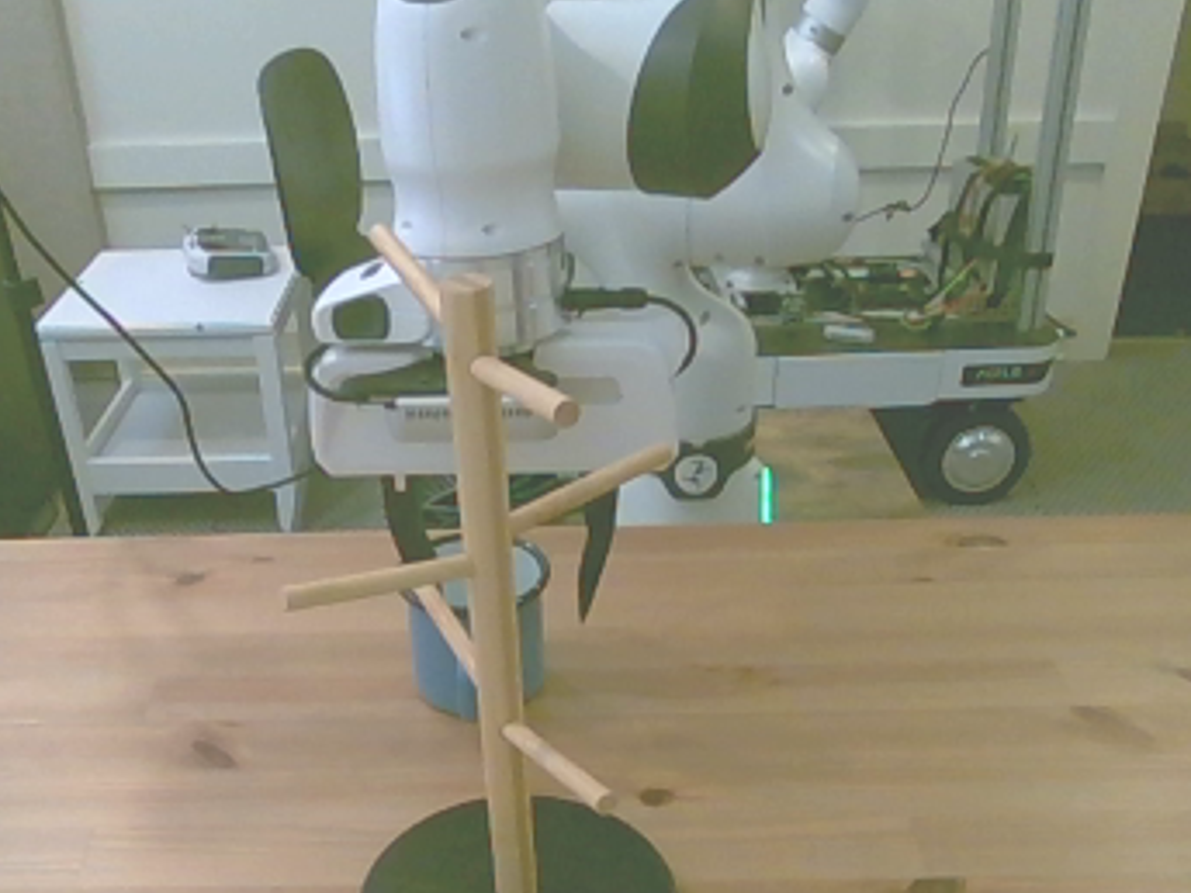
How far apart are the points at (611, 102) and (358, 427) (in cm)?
21.1
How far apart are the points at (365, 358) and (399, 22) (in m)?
0.16
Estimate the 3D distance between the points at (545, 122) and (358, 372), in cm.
16.2
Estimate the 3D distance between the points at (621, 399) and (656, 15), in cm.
18.7
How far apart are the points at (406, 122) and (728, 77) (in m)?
0.16
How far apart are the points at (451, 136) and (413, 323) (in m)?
0.09
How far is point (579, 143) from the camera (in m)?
0.68
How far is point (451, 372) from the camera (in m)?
0.69
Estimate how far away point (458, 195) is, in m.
0.64
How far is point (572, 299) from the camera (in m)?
0.69
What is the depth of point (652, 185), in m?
0.69
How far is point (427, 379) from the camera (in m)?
0.71
